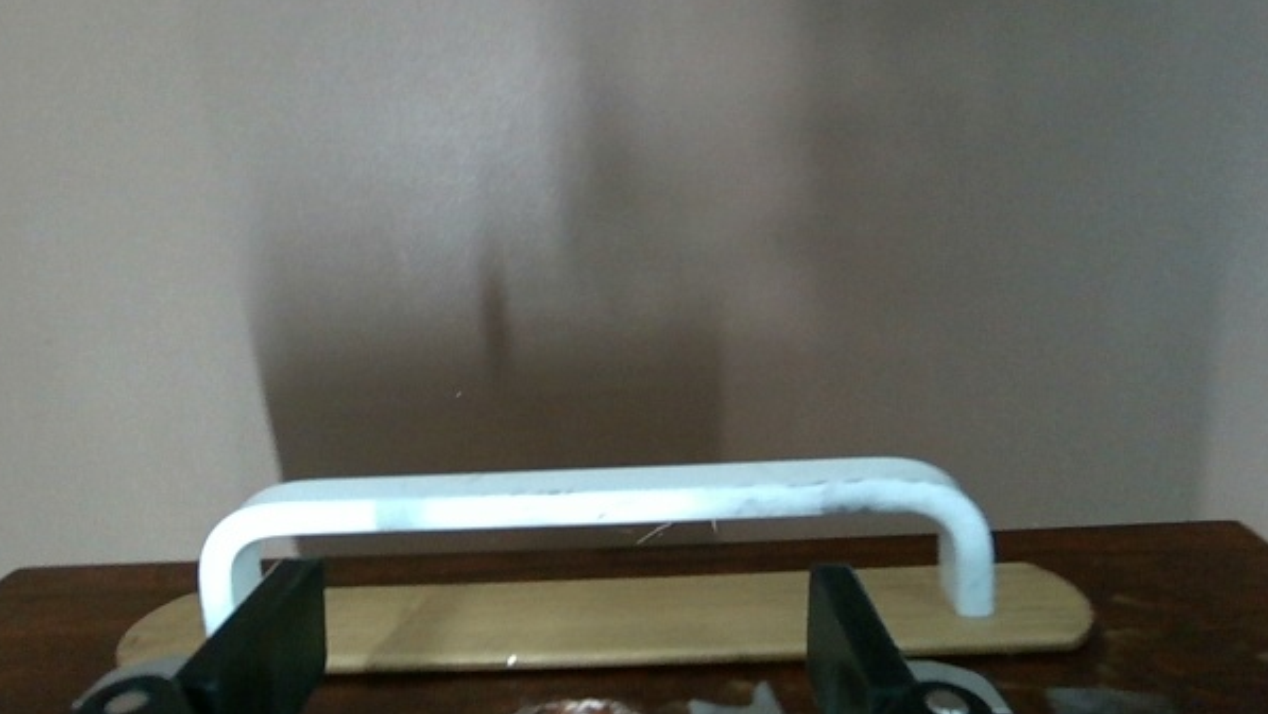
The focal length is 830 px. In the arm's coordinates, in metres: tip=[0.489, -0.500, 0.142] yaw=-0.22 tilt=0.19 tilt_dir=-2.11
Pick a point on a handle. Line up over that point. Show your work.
Handle: pixel (593, 502)
Spot straight below the gripper: (616, 332)
Offset right in the picture: about 0.004 m
Offset up in the picture: about 0.013 m, ignoring height (the point only appears below the landing spot because of the viewpoint)
Picture right, in the arm's axes = (cos(yaw), sin(yaw)) = (cos(-0.22), sin(-0.22)) = (0.976, -0.218)
Picture up, in the arm's axes = (-sin(yaw), cos(yaw)) = (0.218, 0.976)
Move = offset right * picture right + offset up * picture up = 0.004 * (0.976, -0.218) + 0.013 * (0.218, 0.976) = (0.007, 0.012) m
New position = tip + move = (0.489, -0.500) + (0.007, 0.012) = (0.496, -0.488) m
Distance to move = sqrt(0.007^2 + 0.012^2) = 0.014 m
Already lined up (within 0.02 m)? 0.014 < 0.02, so yes
